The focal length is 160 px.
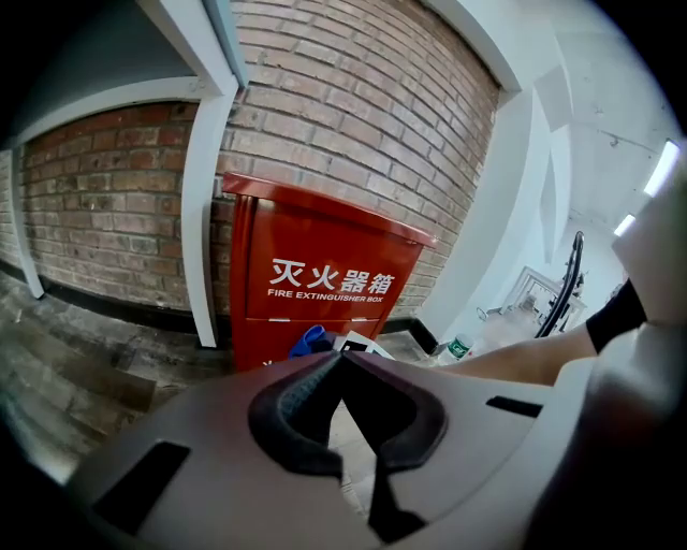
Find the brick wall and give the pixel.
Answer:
(322, 107)

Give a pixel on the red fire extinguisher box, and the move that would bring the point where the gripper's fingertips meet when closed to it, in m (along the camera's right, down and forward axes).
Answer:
(311,279), offset (-0.058, -0.042, 0.145)

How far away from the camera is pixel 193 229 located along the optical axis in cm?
27.1

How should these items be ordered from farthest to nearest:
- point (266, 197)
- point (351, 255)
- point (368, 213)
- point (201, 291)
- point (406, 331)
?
point (406, 331), point (201, 291), point (351, 255), point (368, 213), point (266, 197)

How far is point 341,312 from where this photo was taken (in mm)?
313

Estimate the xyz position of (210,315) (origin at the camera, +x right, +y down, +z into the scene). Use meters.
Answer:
(-0.385, 0.124, 0.389)

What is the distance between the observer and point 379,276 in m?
0.295

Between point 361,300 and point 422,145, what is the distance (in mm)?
532

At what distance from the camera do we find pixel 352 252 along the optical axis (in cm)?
25.2

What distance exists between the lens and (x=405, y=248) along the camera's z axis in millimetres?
282

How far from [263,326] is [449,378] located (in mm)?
288

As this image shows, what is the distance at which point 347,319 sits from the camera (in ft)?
1.086

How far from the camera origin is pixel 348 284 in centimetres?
28.1

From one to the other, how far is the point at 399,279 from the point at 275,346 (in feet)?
0.948

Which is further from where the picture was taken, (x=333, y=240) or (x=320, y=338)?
(x=320, y=338)

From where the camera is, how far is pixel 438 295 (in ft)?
2.491

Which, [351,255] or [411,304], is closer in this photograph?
[351,255]

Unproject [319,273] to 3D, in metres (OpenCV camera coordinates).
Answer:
(-0.037, 0.001, 0.252)

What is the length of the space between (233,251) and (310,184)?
285 mm
